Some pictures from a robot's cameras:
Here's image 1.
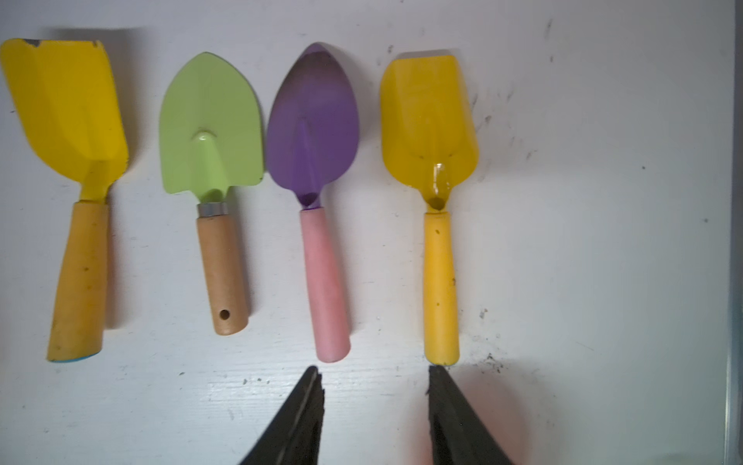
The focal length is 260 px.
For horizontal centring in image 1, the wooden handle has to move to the right.
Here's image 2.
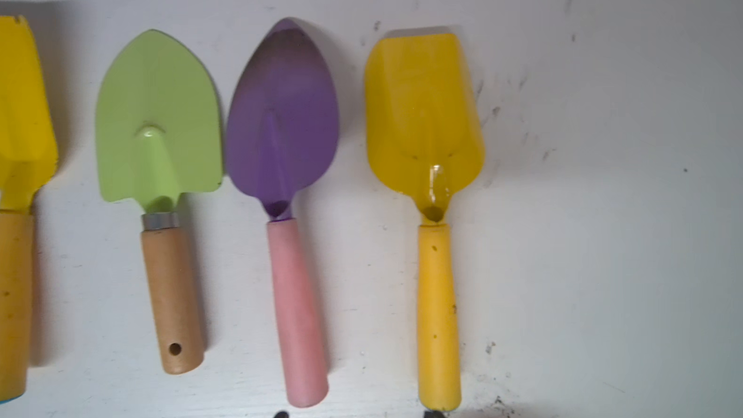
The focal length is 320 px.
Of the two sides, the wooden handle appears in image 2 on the left.
